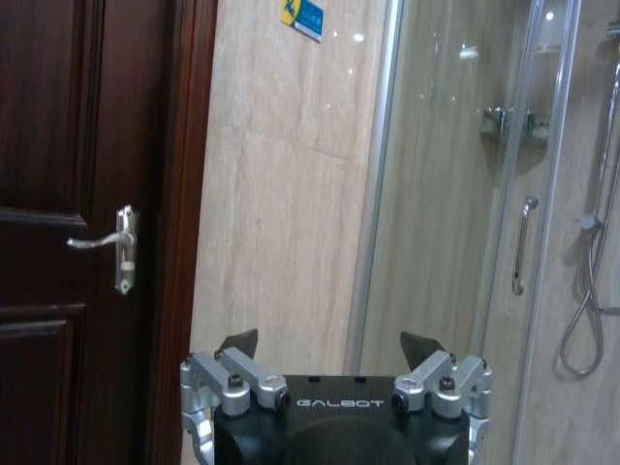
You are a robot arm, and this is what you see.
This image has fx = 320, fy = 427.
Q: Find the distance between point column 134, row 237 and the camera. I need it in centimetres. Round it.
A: Roughly 70 centimetres.
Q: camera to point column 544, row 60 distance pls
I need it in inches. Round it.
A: About 26 inches from the camera.
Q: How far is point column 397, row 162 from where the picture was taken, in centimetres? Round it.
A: 92 centimetres.
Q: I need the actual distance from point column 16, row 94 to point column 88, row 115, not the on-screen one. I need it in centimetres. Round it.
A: Close to 11 centimetres.
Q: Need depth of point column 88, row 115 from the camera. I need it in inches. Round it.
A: 26 inches or so.
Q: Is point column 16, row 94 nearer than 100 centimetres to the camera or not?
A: Yes
